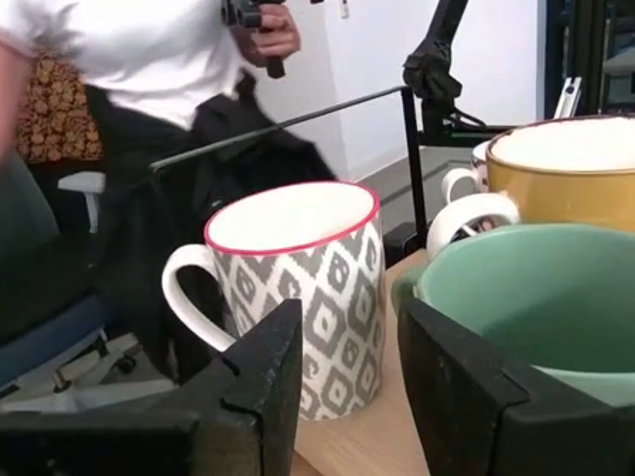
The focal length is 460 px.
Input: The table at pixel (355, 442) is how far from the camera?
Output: Maybe 22.4 cm.
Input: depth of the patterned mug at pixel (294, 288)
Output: The patterned mug at pixel (294, 288) sits about 19.1 cm away.
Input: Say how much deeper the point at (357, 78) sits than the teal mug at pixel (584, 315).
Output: About 301.3 cm further away.
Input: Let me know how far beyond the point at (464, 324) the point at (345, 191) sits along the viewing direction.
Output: My estimate is 5.3 cm.
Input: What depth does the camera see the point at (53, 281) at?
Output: Approximately 124.7 cm.
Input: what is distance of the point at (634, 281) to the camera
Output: Close to 15.6 cm.
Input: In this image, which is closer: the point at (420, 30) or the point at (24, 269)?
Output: Looks like the point at (24, 269).
